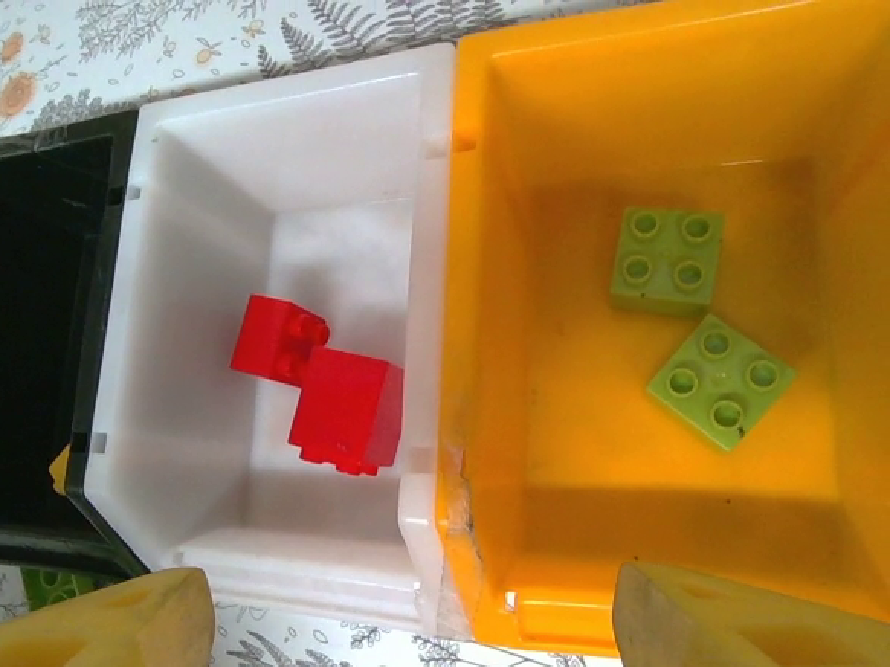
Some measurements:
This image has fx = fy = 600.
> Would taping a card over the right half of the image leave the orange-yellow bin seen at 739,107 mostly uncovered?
no
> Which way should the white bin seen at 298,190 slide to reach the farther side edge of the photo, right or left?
right
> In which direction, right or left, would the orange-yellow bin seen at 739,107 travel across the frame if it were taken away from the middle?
right
